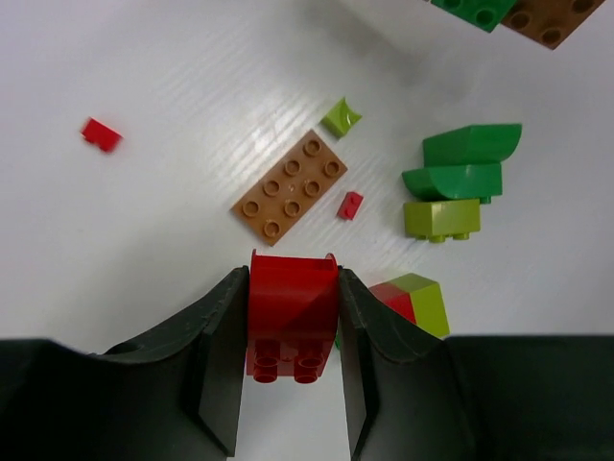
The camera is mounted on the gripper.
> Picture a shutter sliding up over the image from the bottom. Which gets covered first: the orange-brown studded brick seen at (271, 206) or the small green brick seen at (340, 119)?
the orange-brown studded brick
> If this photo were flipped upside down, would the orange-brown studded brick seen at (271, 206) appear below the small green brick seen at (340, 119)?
no
